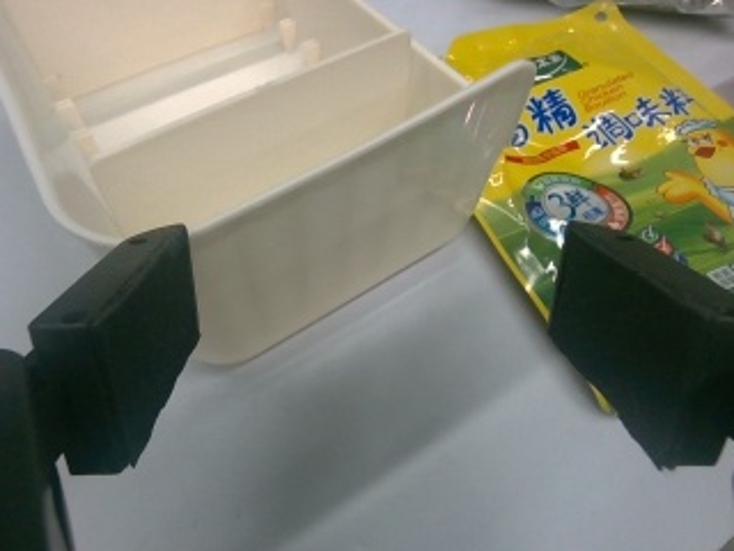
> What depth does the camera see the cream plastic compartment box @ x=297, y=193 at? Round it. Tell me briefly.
The cream plastic compartment box @ x=297, y=193 is at a depth of 11 cm.
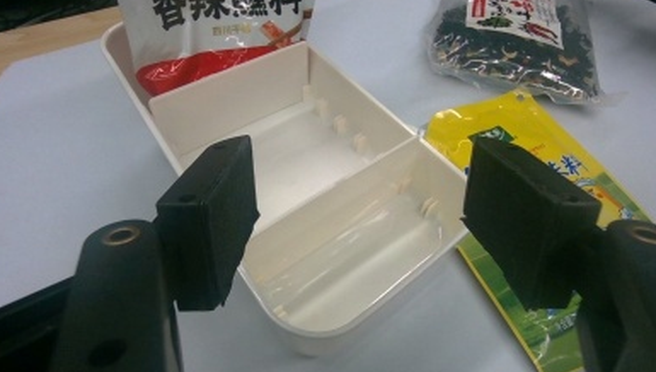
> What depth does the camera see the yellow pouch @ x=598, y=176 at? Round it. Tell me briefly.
The yellow pouch @ x=598, y=176 is at a depth of 27 cm.
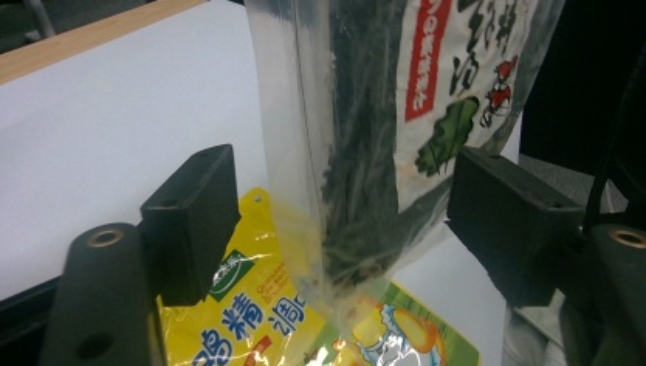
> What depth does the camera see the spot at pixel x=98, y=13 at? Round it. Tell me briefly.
The spot at pixel x=98, y=13 is at a depth of 183 cm.
